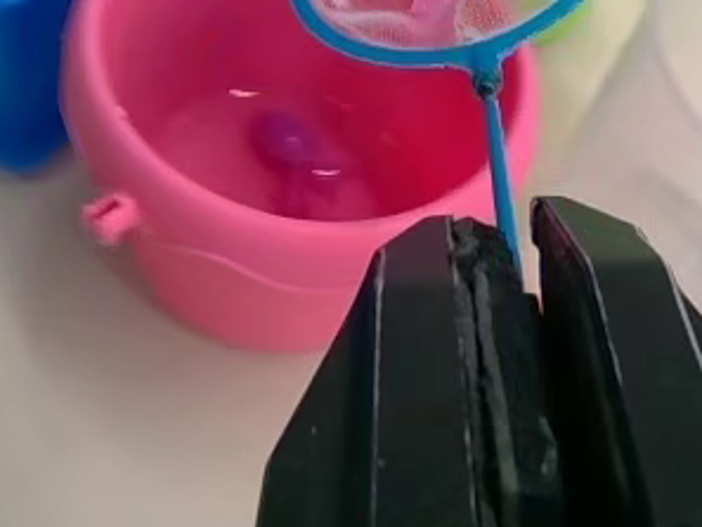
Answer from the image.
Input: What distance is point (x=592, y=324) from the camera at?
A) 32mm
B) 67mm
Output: B
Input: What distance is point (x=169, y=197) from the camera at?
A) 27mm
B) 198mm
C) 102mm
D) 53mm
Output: B
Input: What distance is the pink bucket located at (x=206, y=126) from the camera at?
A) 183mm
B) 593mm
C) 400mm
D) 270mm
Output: D
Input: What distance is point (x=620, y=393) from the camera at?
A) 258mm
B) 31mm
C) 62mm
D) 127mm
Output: C
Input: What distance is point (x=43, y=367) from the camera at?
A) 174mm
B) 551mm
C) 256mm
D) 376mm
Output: C
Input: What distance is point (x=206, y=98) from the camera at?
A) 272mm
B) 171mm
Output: A
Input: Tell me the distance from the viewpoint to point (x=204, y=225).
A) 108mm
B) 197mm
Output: B
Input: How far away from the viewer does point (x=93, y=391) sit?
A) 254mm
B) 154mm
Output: A
